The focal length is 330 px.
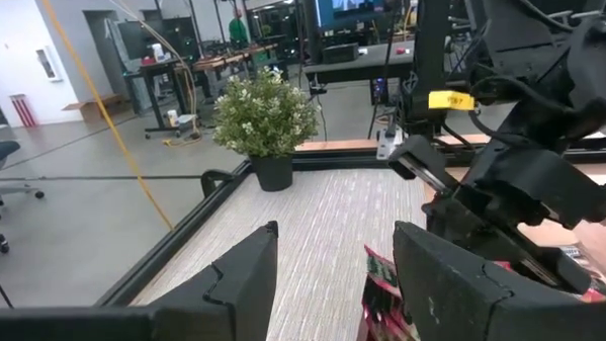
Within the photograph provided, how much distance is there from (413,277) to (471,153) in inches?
23.44

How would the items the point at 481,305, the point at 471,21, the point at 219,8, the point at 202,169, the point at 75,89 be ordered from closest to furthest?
the point at 481,305 → the point at 471,21 → the point at 202,169 → the point at 219,8 → the point at 75,89

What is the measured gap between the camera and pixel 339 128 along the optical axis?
11.051 ft

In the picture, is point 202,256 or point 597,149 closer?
point 202,256

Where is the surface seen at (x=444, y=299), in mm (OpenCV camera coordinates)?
(32, 29, 73)

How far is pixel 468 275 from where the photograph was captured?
0.067 m

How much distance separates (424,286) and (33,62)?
6951 millimetres

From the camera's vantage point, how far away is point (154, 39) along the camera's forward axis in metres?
4.277

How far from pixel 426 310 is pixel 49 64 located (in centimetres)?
681.9

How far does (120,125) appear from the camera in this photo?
5287mm

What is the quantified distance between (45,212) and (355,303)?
3326 millimetres

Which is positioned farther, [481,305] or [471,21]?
[471,21]

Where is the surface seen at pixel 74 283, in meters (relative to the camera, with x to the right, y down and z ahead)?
(-1.295, 0.641, 1.824)

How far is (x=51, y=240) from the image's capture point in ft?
7.596

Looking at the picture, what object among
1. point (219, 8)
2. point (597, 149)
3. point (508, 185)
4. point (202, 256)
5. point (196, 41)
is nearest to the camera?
point (508, 185)

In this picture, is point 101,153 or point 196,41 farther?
point 196,41

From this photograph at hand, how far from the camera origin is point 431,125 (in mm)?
633

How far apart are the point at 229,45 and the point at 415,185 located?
5.112m

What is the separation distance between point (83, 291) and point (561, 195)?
2.147 metres

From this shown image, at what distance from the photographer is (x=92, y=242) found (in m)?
2.214

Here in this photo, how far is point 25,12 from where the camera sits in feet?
16.111

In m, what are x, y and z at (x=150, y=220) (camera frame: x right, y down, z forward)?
(-1.117, 0.362, 2.378)

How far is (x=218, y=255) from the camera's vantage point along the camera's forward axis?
18.45 inches
